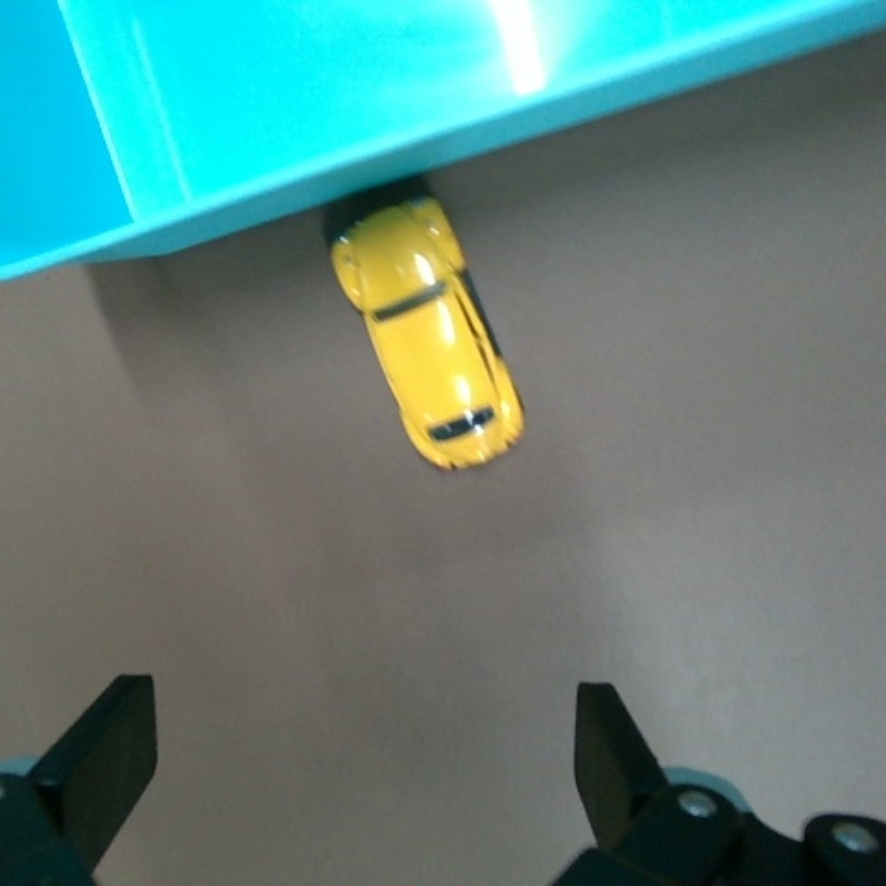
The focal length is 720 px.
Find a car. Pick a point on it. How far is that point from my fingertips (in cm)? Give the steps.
Where the fingertips would meet: pixel (367, 721), depth ≈ 16.4 cm
Car: pixel (429, 333), depth ≈ 26.8 cm
Ahead = object depth - fingertip depth = 26.8 - 16.4 = 10.4 cm
Right of the fingertips ≈ 1.7 cm
Down from the fingertips ≈ -10.6 cm
Straight-line distance = √(ahead² + right² + down²) = √(10.4² + 1.7² + (-10.6)²) = 14.9 cm
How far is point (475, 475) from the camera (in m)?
0.308
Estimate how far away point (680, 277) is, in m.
0.280
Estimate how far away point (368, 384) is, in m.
0.305
